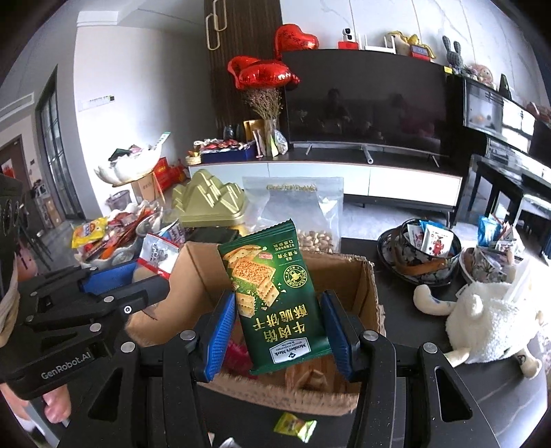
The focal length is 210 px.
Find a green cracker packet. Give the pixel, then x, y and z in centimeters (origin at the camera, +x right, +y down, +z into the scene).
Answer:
(272, 293), at (-0.4, 3.1, 11.5)

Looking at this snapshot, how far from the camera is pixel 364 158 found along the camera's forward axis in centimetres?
122.5

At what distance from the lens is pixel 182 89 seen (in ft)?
7.643

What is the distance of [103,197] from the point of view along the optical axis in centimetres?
160.6

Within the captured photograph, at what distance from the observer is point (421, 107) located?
1.012 m

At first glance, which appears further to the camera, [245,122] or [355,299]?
[245,122]

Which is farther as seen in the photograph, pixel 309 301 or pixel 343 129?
pixel 343 129

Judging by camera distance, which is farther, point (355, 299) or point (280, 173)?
point (280, 173)

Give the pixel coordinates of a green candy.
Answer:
[294, 426]

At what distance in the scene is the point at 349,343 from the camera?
2.81 inches

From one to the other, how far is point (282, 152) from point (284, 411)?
1472 millimetres

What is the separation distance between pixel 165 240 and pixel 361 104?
4.920 feet

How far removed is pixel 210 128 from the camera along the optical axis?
320.6cm

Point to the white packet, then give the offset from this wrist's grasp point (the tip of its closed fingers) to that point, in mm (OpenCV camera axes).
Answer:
(157, 253), offset (-94, -24, 14)

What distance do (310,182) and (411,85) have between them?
1359 millimetres

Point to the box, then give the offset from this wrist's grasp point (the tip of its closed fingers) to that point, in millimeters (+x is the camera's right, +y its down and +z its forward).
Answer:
[365, 293], offset (89, 22, 75)

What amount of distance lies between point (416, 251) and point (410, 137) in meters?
1.303

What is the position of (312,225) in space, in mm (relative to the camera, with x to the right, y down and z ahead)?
(67, -23, 429)

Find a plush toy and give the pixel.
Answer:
(489, 321)

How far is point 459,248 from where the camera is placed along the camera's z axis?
31.8 cm

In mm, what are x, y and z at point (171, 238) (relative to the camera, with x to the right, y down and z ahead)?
(-200, 2, 359)

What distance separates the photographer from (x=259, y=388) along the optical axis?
0.124 m
